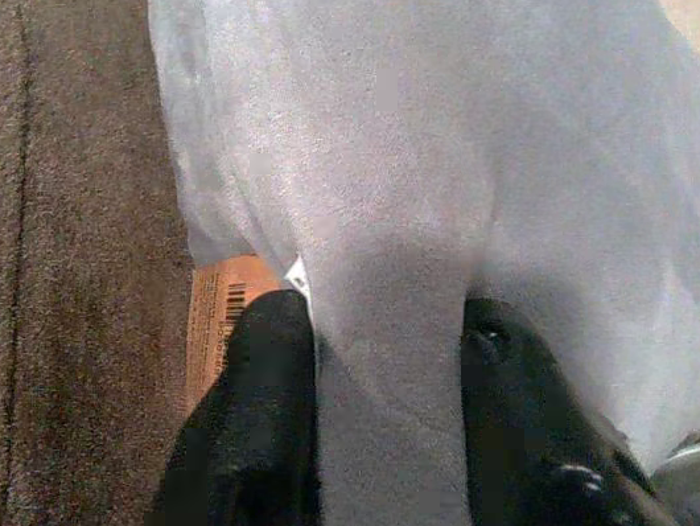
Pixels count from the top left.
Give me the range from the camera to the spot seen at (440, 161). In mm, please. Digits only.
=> 92
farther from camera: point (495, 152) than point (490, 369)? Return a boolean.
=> True
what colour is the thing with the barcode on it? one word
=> orange
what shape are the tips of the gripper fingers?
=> rounded and blunt
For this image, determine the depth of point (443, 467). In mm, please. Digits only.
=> 74
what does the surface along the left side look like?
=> brown, rough and fabric-like
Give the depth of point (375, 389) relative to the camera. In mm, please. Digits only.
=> 77
